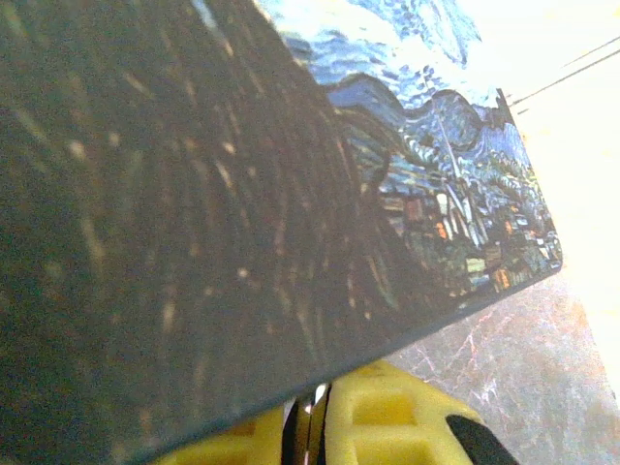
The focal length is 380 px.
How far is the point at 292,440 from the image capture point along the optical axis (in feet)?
0.216

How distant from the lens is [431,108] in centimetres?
7.8

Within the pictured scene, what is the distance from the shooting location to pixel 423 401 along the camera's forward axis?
0.067m

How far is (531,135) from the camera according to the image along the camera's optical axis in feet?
2.014

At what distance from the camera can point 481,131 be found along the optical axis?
0.095 m

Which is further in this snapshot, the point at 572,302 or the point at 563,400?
the point at 572,302

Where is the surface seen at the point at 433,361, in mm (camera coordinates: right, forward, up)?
(64, 188, -64)

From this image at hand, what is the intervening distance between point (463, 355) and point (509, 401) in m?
0.058

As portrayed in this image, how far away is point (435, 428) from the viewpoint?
59 millimetres

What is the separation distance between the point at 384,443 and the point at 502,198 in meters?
0.064

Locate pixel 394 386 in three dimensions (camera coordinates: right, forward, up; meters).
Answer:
(0.017, 0.072, -0.029)

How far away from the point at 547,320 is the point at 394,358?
258 mm

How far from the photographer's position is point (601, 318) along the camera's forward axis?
1.679 ft

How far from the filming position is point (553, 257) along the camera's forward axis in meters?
0.108

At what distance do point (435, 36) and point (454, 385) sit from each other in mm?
169

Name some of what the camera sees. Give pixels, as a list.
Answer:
- tin (194, 195)

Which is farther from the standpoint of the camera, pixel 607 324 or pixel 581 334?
pixel 607 324

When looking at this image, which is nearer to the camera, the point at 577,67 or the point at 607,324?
the point at 607,324
